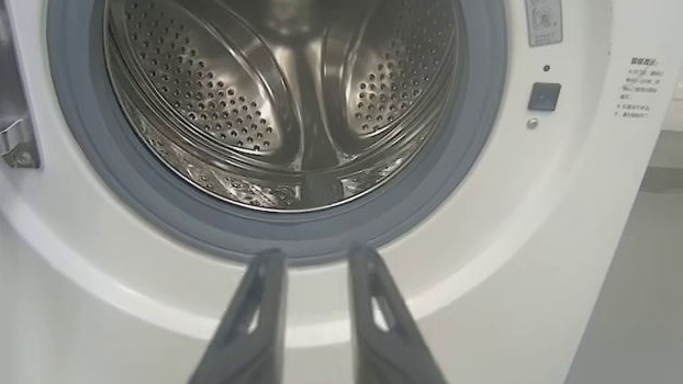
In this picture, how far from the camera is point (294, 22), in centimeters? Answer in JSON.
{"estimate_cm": 65.3}
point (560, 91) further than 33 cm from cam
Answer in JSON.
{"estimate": true}
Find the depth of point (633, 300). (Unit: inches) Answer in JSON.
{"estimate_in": 36.9}
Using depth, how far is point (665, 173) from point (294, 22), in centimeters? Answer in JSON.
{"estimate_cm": 104.9}
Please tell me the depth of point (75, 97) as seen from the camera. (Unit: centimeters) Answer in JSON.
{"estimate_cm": 37.8}
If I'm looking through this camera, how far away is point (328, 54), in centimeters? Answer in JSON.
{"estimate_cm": 66.8}
